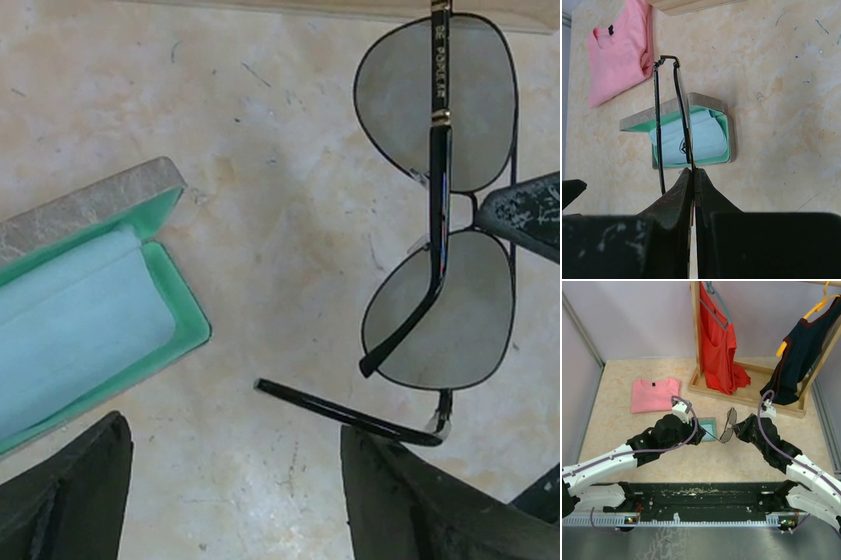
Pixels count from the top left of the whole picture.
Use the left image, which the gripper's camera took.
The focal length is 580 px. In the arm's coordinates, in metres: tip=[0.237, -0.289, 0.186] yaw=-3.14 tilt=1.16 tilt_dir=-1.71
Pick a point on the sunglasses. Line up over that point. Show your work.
Sunglasses: pixel (441, 313)
Going straight down, the gripper lands at: (141, 470)
Gap right in the picture: about 0.087 m
Gap up in the picture: about 0.049 m
Picture right, in the arm's axes = (cos(yaw), sin(yaw)) = (cos(-3.14), sin(-3.14)) = (-1.000, -0.002)
Picture up, in the arm's axes = (-sin(yaw), cos(yaw)) = (0.002, -1.000)
Move = gap right * picture right + gap up * picture up = 0.087 * (-1.000, -0.002) + 0.049 * (0.002, -1.000) = (-0.087, -0.049) m
New position = tip + move = (0.237, -0.289) + (-0.087, -0.049) = (0.150, -0.338) m
Distance to move = sqrt((-0.087)^2 + (-0.049)^2) = 0.100 m
Lined up already (within 0.02 m)? 0.100 >= 0.02, so no
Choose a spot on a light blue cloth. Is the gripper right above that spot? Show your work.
Light blue cloth: pixel (19, 351)
Going straight down, the gripper lands at: (141, 470)
Gap right in the picture: about -0.066 m
Gap up in the picture: about 0.057 m
Picture right, in the arm's axes = (cos(yaw), sin(yaw)) = (cos(-3.14), sin(-3.14)) = (-1.000, -0.002)
Picture up, in the arm's axes = (-sin(yaw), cos(yaw)) = (0.002, -1.000)
Move = gap right * picture right + gap up * picture up = -0.066 * (-1.000, -0.002) + 0.057 * (0.002, -1.000) = (0.066, -0.057) m
New position = tip + move = (0.237, -0.289) + (0.066, -0.057) = (0.303, -0.346) m
Distance to move = sqrt(0.066^2 + (-0.057)^2) = 0.087 m
Lined up (within 0.02 m)? 0.087 >= 0.02, so no
